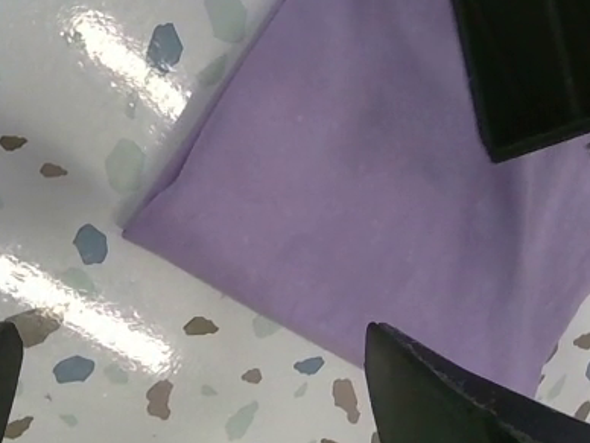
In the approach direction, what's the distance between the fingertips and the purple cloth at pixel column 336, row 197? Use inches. 4.0 in
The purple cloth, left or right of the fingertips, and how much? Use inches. right 2.3 in
